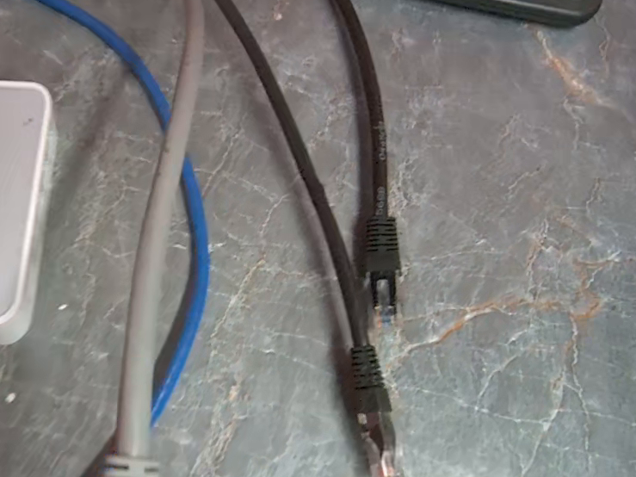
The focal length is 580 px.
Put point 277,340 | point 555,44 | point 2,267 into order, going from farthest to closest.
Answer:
1. point 555,44
2. point 277,340
3. point 2,267

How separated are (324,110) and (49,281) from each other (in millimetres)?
145

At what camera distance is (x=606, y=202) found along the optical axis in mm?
297

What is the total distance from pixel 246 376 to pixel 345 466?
0.04m

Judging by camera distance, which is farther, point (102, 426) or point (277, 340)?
point (277, 340)

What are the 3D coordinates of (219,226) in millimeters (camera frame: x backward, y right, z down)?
(-245, -42, -5)

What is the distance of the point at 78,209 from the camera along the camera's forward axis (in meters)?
0.23

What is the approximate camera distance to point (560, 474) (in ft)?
0.79

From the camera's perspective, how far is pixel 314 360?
0.23 m

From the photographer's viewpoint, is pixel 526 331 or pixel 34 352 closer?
pixel 34 352

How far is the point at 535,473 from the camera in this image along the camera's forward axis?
0.24m

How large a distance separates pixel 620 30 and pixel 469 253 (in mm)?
148

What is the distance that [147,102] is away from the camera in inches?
10.35

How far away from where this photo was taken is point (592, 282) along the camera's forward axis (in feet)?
0.91

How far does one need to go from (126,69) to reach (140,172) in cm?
5.5

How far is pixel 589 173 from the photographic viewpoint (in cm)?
30.3

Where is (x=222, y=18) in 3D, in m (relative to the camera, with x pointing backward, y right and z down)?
(-0.295, -0.049, -0.102)

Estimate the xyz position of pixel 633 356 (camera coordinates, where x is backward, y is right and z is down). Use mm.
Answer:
(-268, 110, 43)

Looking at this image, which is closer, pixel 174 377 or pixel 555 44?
pixel 174 377

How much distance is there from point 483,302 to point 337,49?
12.8cm

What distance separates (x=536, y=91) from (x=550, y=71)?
0.048ft

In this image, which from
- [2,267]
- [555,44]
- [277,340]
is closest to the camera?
[2,267]

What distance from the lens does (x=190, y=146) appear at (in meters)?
0.26
